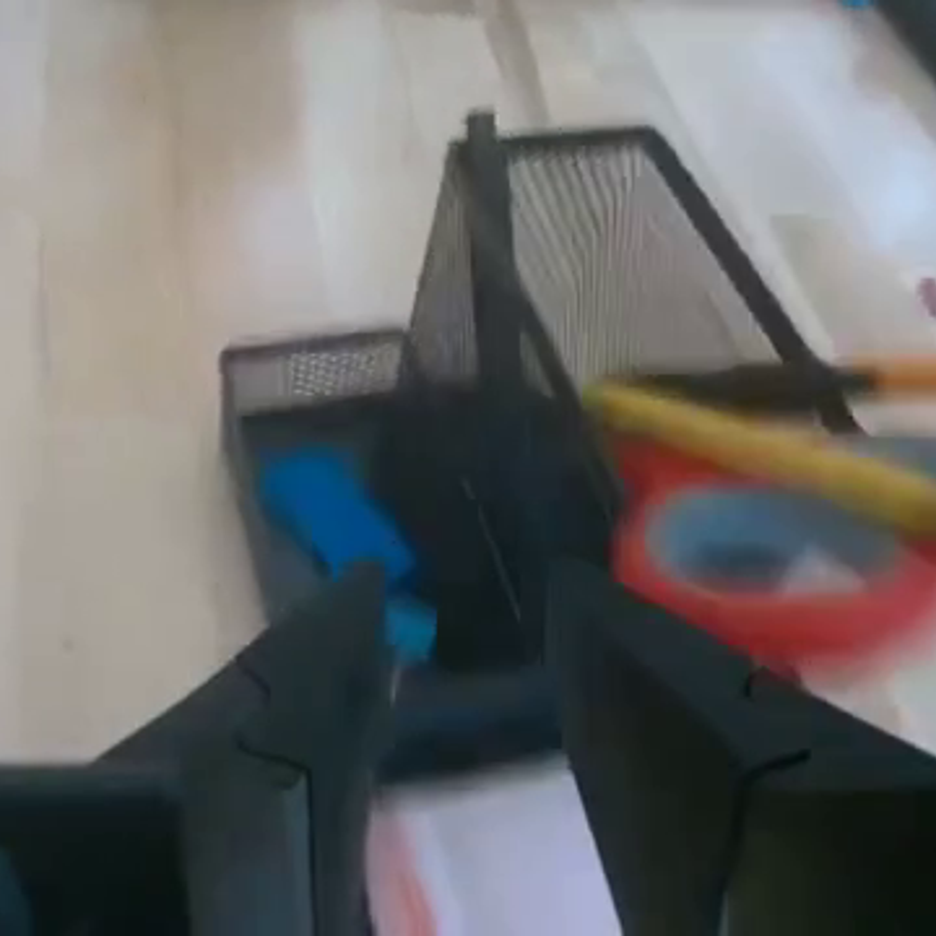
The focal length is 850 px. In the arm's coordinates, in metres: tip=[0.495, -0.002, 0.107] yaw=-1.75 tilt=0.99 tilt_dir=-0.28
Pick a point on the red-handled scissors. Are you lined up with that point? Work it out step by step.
Red-handled scissors: at (765, 562)
Where the gripper would land if lowered straight down: (366, 812)
Offset right in the image ≈ 0.042 m
Offset up in the image ≈ 0.009 m
Image right, in the arm's axes = (cos(yaw), sin(yaw)) = (cos(-1.75), sin(-1.75)) = (-0.178, -0.984)
Image up, in the arm's axes = (-sin(yaw), cos(yaw)) = (0.984, -0.178)
Move = offset right × image right + offset up × image up = 0.042 × (-0.178, -0.984) + 0.009 × (0.984, -0.178) = (0.001, -0.043) m
Target = tip + move = (0.495, -0.002) + (0.001, -0.043) = (0.496, -0.045) m
Distance to move = √(0.001² + (-0.043)²) = 0.043 m
Lined up (within 0.02 m)? 0.043 ≥ 0.02, so no
